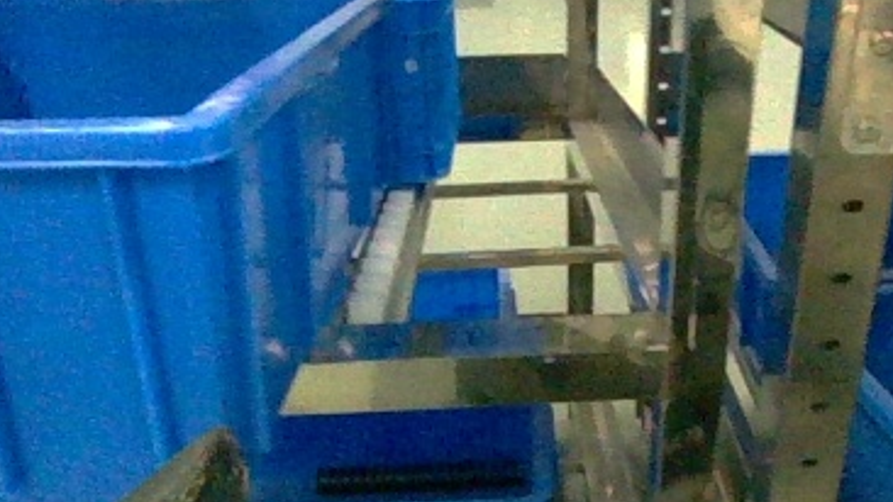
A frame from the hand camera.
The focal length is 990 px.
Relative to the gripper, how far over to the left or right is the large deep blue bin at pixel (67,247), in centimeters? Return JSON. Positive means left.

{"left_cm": 19.3}

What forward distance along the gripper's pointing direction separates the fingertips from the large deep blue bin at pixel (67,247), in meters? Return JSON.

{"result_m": 0.235}

